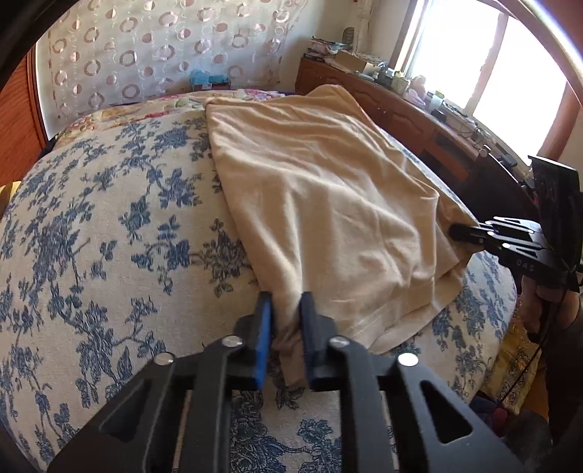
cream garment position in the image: (x=310, y=189)
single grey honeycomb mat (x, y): Single grey honeycomb mat not found.
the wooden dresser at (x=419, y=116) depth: 97.5 cm.
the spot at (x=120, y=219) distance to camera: 14.4 cm.
